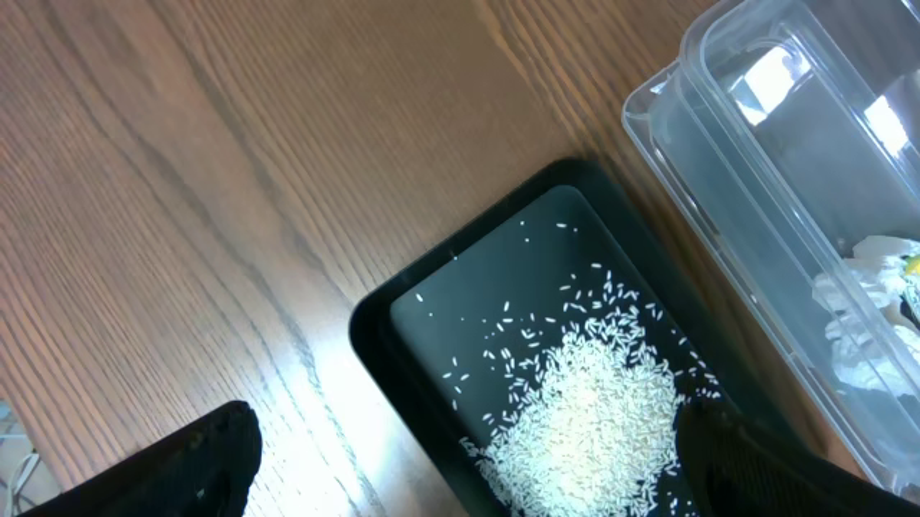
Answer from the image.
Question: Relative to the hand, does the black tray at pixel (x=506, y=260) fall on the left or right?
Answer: Right.

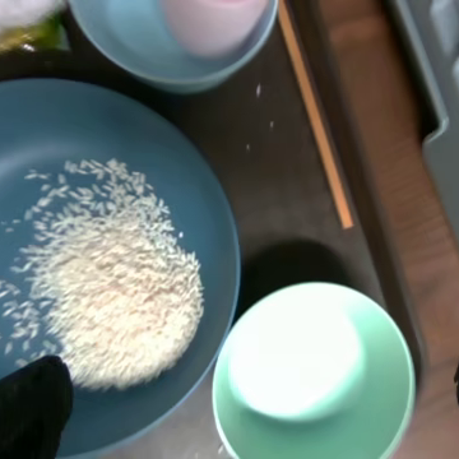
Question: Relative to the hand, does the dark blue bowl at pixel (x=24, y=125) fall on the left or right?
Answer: Left.

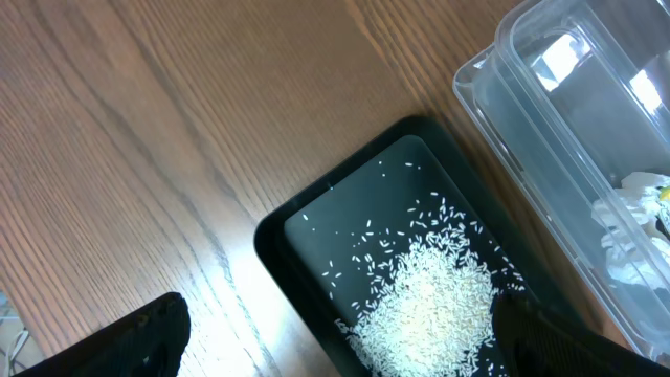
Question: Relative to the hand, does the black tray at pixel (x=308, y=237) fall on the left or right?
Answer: Left.

